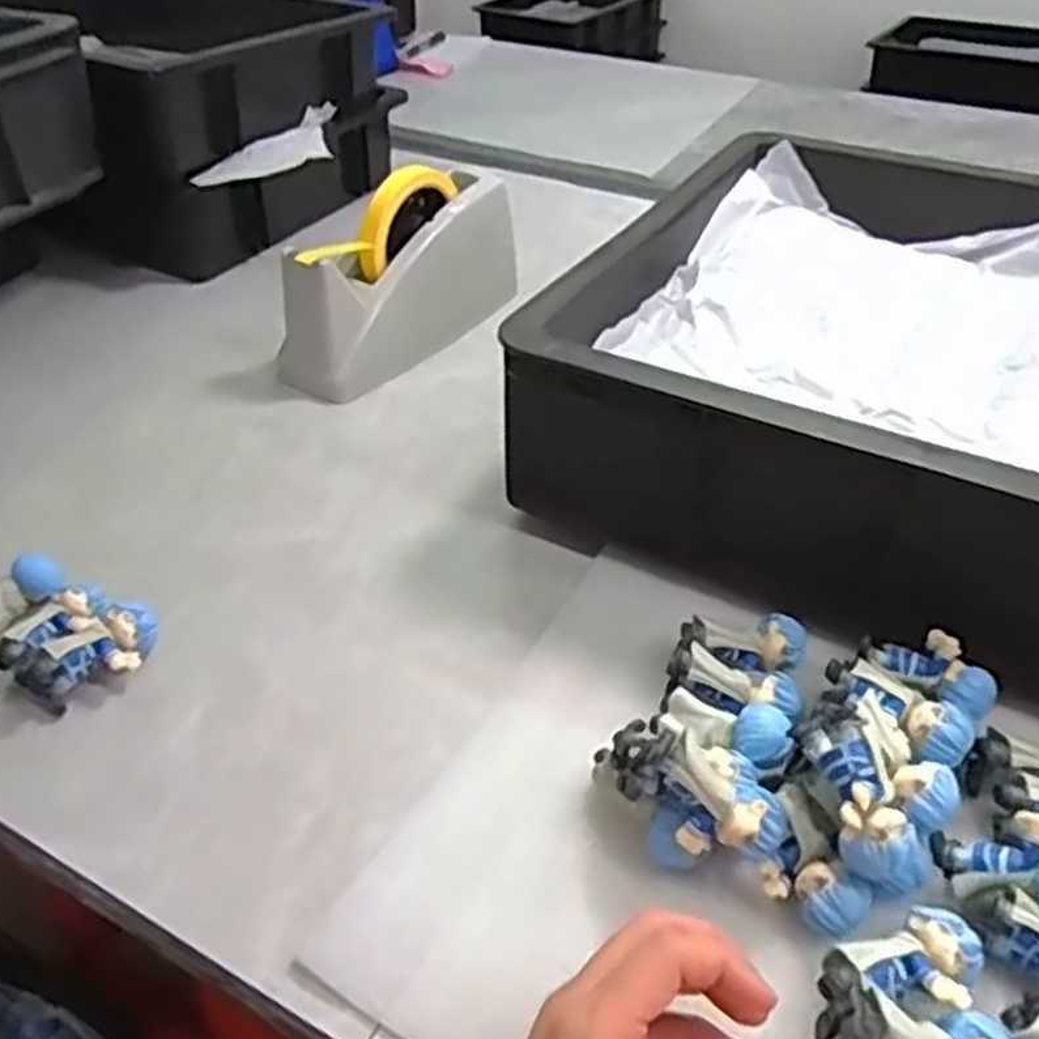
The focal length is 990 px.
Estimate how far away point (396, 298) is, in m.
0.724
